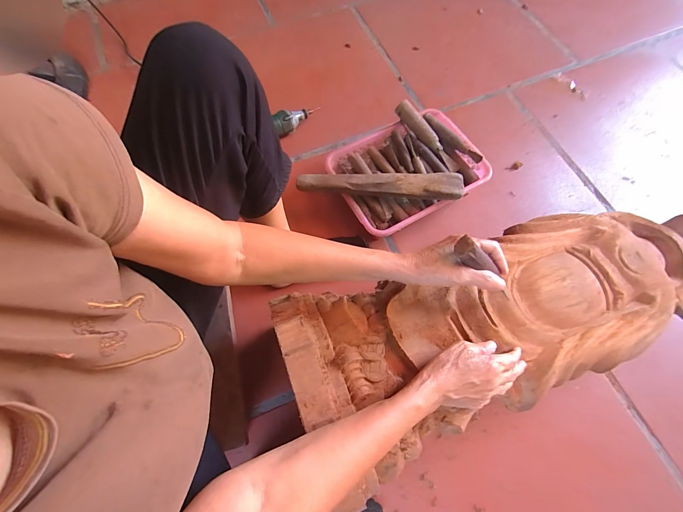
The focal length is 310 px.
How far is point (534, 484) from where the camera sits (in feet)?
1.78

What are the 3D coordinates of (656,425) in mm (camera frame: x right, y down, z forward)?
(586, 316, 580)

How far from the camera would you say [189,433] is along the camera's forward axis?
249mm

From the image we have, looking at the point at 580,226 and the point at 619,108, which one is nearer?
the point at 580,226

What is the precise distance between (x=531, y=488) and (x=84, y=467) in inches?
26.11

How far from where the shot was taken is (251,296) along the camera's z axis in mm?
669

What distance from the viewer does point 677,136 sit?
32.62 inches

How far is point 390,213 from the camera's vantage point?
0.67 meters

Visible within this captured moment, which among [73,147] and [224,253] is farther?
[224,253]

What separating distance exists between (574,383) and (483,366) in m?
0.37

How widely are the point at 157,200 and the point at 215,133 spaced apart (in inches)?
4.36

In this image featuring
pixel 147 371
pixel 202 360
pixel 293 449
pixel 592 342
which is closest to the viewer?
pixel 147 371

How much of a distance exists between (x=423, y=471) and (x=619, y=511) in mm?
326

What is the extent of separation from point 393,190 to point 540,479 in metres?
0.58

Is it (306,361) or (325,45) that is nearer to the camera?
(306,361)

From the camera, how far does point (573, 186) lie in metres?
0.76

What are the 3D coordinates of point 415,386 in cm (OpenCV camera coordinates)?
(8.7, 15.4, 36.7)

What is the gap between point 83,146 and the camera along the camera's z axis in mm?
192

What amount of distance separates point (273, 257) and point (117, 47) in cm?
105.1

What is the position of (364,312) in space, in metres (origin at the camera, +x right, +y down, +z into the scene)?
(0.035, 0.085, 0.472)

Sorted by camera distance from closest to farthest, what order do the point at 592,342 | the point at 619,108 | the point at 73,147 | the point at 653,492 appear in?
1. the point at 73,147
2. the point at 592,342
3. the point at 653,492
4. the point at 619,108

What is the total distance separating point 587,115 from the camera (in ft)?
2.82

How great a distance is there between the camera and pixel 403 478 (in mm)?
549
